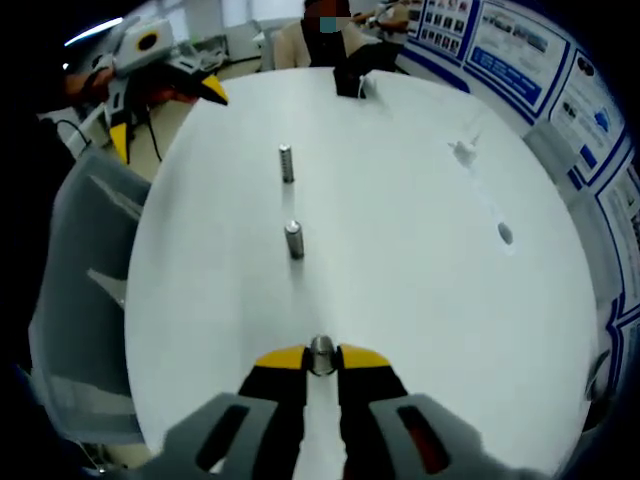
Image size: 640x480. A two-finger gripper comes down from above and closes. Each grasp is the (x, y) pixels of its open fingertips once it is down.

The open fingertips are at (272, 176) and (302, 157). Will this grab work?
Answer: Yes

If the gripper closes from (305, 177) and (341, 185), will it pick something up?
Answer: No

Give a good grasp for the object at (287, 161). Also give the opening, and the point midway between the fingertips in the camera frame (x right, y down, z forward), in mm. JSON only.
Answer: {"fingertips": [[268, 166], [306, 165]], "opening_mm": 48, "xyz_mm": [-45, -102, 248]}

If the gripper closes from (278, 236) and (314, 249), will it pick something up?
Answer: Yes

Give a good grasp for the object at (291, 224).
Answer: [[274, 239], [318, 248]]

